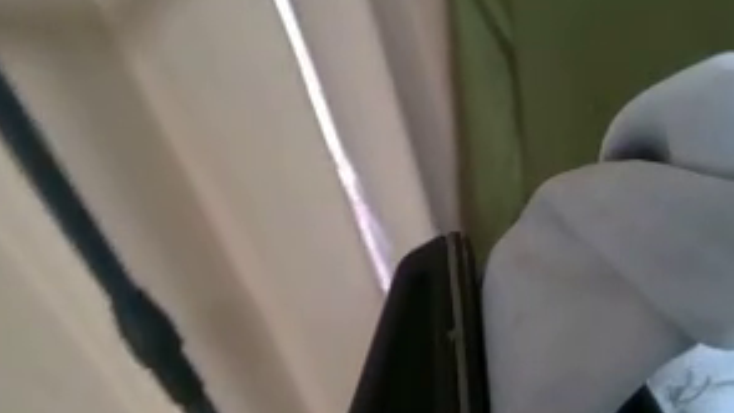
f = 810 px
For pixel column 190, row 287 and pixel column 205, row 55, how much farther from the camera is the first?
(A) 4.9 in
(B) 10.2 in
A

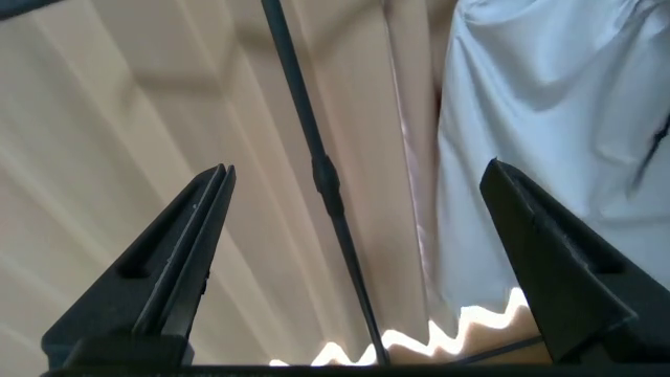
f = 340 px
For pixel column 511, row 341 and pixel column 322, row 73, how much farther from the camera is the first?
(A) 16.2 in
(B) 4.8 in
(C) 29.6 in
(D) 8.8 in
A

